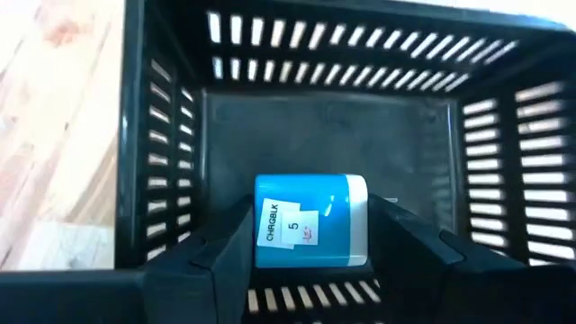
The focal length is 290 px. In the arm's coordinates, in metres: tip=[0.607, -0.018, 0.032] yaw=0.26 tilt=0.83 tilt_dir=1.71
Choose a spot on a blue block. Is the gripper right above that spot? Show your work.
Blue block: pixel (310, 220)
Where the gripper would land: (314, 209)
Offset right in the image ≈ -0.004 m
Offset up in the image ≈ -0.007 m
Image right, in the arm's axes = (cos(yaw), sin(yaw)) = (cos(0.26), sin(0.26)) = (0.966, 0.257)
Image up, in the arm's axes = (-sin(yaw), cos(yaw)) = (-0.257, 0.966)
Move = offset right × image right + offset up × image up = -0.004 × (0.966, 0.257) + (-0.007) × (-0.257, 0.966) = (-0.002, -0.008) m
Goal = tip + move = (0.607, -0.018) + (-0.002, -0.008) = (0.605, -0.026) m
Length of the move = √((-0.002)² + (-0.008)²) = 0.008 m
Lined up (within 0.02 m)? 0.008 < 0.02, so yes
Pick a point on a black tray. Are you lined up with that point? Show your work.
Black tray: pixel (162, 135)
Where the gripper would land: (314, 209)
Offset right in the image ≈ -0.055 m
Offset up in the image ≈ 0.022 m
Image right, in the arm's axes = (cos(yaw), sin(yaw)) = (cos(0.26), sin(0.26)) = (0.966, 0.257)
Image up, in the arm's axes = (-sin(yaw), cos(yaw)) = (-0.257, 0.966)
Move = offset right × image right + offset up × image up = -0.055 × (0.966, 0.257) + 0.022 × (-0.257, 0.966) = (-0.059, 0.007) m
Goal = tip + move = (0.607, -0.018) + (-0.059, 0.007) = (0.548, -0.011) m
Length of the move = √((-0.059)² + 0.007²) = 0.059 m
Lined up (within 0.02 m)? 0.059 ≥ 0.02, so no
